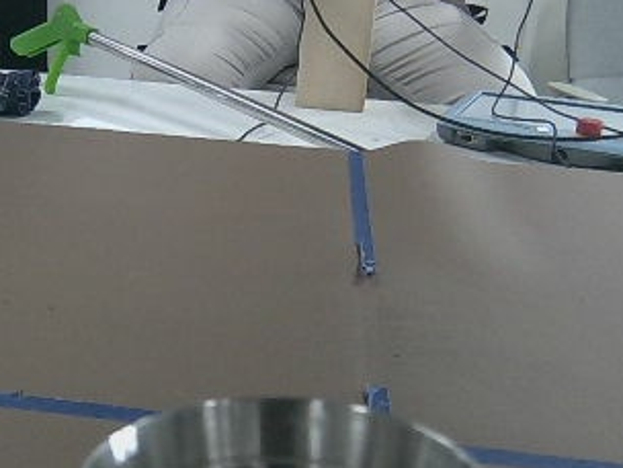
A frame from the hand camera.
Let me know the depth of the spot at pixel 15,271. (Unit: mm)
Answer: About 454 millimetres from the camera.
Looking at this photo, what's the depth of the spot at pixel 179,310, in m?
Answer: Roughly 0.430 metres.
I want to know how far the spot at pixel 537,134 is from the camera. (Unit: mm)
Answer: 1142 millimetres.
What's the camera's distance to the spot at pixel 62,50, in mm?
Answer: I'd say 1253 millimetres.
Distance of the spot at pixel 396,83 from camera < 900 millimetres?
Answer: No
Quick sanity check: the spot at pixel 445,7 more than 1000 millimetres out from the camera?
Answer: Yes
